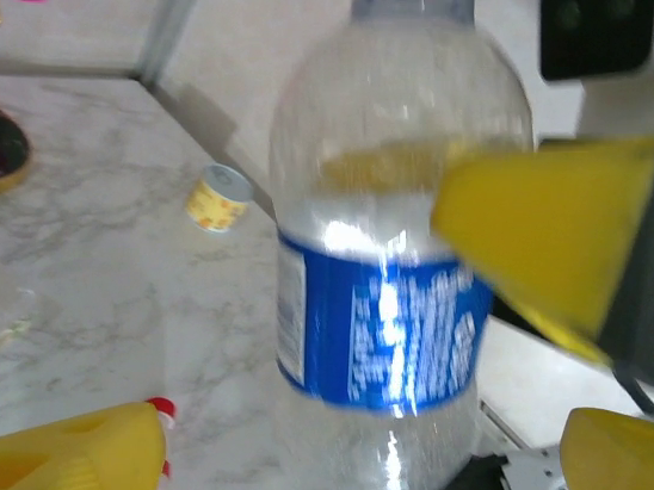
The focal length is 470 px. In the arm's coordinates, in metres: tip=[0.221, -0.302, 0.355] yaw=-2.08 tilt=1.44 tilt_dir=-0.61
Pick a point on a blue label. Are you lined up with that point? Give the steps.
Blue label: at (376, 336)
Where the gripper would land if it went straight down: below the image
Offset right in the image ≈ -0.002 m
Offset up in the image ≈ 0.020 m
Image right, in the arm's axes = (cos(yaw), sin(yaw)) = (cos(-2.08), sin(-2.08)) = (-0.487, -0.873)
Image up, in the arm's axes = (-sin(yaw), cos(yaw)) = (0.873, -0.487)
Move = offset right × image right + offset up × image up = -0.002 × (-0.487, -0.873) + 0.020 × (0.873, -0.487) = (0.018, -0.008) m
New position = tip + move = (0.221, -0.302) + (0.018, -0.008) = (0.239, -0.310) m
Distance to move = √(0.018² + (-0.008)²) = 0.01970 m
Lined up (within 0.02 m)? 0.01970 < 0.02, so yes
